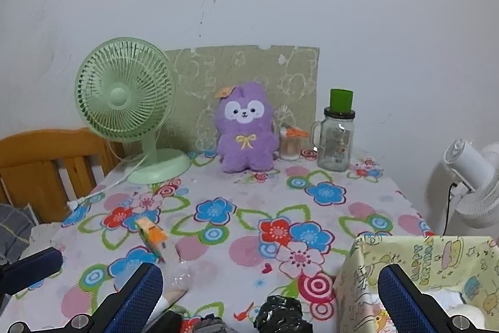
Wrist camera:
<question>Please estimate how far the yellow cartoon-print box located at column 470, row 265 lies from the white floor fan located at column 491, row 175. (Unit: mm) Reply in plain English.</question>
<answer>About 522 millimeters, straight-line.</answer>
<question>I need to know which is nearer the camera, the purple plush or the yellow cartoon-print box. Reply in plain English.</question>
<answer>I'd say the yellow cartoon-print box.</answer>
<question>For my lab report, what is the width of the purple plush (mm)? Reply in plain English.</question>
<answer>My estimate is 128 millimeters.</answer>
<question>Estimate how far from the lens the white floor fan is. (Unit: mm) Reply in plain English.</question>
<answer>562 millimeters, roughly.</answer>
